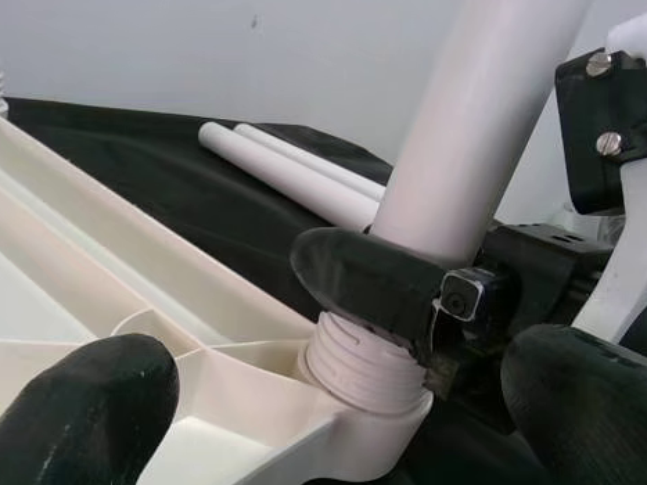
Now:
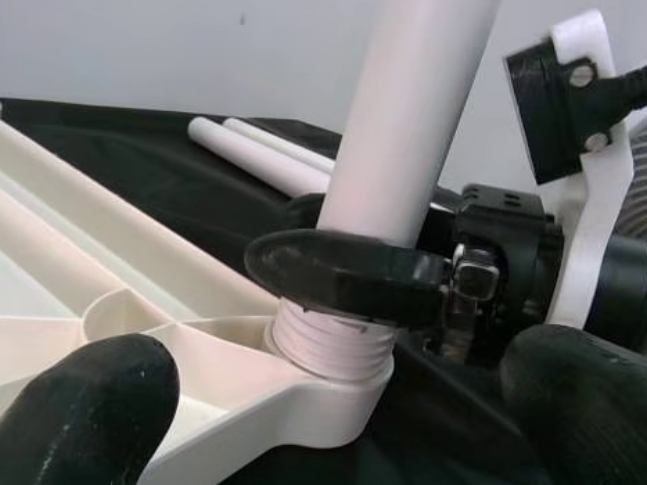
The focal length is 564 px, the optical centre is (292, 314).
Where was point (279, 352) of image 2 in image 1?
[315, 381]
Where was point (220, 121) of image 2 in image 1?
[231, 126]
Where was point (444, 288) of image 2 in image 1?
moved
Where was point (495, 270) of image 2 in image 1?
moved
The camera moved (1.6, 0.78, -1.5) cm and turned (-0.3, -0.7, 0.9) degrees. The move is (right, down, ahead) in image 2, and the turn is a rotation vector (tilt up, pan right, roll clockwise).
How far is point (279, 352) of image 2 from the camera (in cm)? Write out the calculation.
In image 1: (315, 381)
Lens distortion: small
Without the rotation = (315, 381) rotated by (0.3, 0.7, -0.9) degrees = (323, 378)
Parallax in x = 323 - 279 = 44 px
Pixels from centre = 323 - 292 = 31 px
Depth = (focal length · move right - pixels from centre · move ahead) / parallax = (564 · 1.6 - 31 · (-1.5)) / 44 = (902.4 - (-46.5)) / 44 = 948.9 / 44 = 21.6 cm
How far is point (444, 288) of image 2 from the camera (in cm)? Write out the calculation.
In image 1: it moved, so can't triangulate
Depth ≈ 17.9 cm
